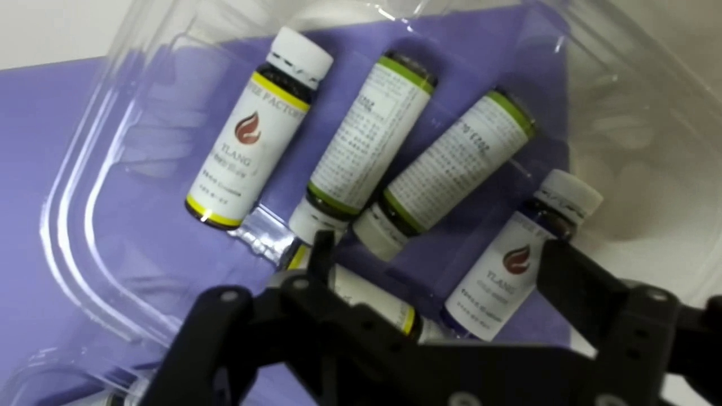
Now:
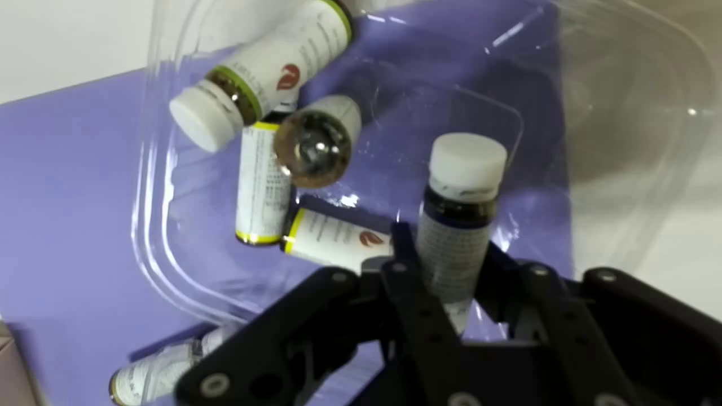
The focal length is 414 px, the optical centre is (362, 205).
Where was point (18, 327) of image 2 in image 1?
out of view
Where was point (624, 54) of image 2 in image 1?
[632, 93]
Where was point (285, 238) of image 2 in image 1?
moved
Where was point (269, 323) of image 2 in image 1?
on the gripper
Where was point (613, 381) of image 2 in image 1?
on the gripper
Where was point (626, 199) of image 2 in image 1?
[630, 252]
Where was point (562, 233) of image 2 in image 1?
hidden
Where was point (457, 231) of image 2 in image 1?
moved
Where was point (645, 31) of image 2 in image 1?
[654, 70]
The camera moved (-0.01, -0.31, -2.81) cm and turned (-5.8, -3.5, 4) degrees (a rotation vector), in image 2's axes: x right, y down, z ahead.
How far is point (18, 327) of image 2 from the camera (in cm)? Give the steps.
Same point in image 1: out of view, so can't triangulate
Depth by eye ≈ 24.9 cm
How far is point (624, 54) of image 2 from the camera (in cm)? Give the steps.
Same point in image 1: (632, 93)
Lens distortion: small
Without the rotation = (632, 93) rotated by (5.8, 3.5, -4) degrees = (670, 19)
Parallax in x = 670 - 624 = 46 px
Pixels from centre = 670 - 362 = 308 px
Depth = (focal length · move right - pixels from centre · move ahead) / parallax = (414 · (-0.01) - 308 · (-2.81)) / 46 = (-4.14 - (-865.48)) / 46 = 861.34 / 46 = 18.7 cm
